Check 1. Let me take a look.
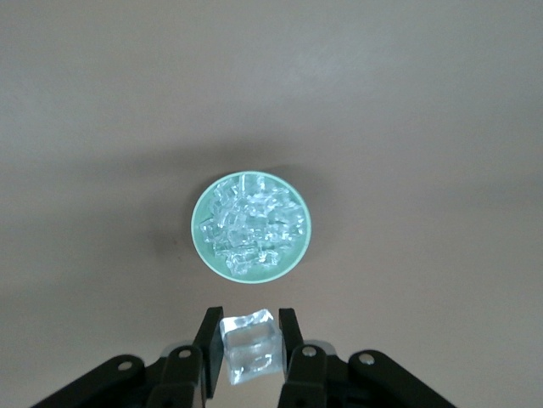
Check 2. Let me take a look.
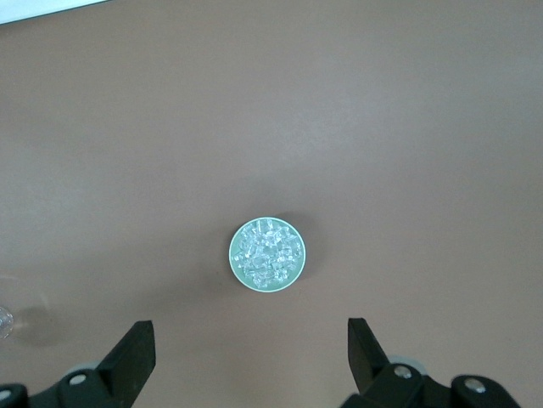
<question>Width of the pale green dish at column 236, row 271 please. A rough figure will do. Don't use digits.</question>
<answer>Five inches.</answer>
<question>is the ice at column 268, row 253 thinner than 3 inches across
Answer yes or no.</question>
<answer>No.</answer>
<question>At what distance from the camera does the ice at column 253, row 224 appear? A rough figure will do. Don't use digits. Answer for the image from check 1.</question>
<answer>Fifteen inches.</answer>
